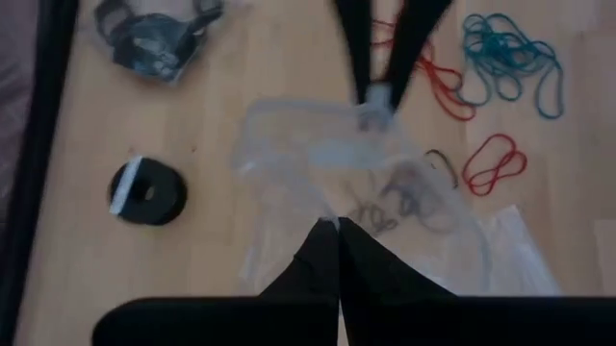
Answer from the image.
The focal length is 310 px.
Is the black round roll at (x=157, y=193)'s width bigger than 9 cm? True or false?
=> False.
